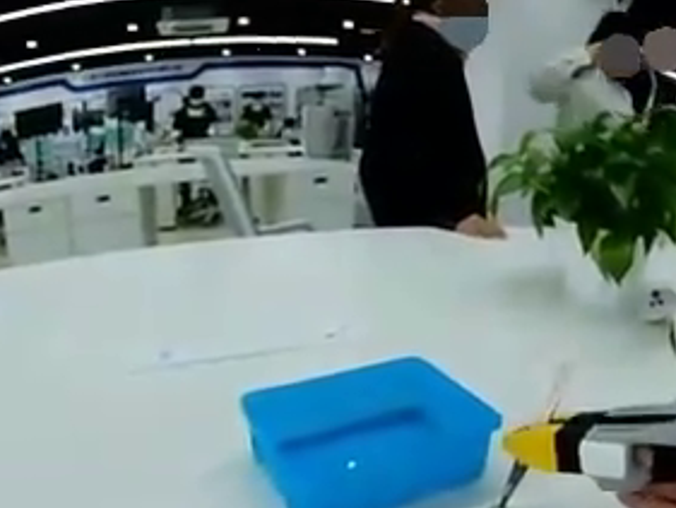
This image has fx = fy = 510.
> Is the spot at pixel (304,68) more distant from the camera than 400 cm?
yes
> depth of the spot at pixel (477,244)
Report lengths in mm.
about 1094 mm
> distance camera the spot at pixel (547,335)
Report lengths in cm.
about 61.9 cm
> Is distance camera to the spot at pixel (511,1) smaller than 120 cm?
no
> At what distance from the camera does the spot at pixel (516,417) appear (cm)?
about 43.6 cm
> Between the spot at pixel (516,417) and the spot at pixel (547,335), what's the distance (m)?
about 0.217 m
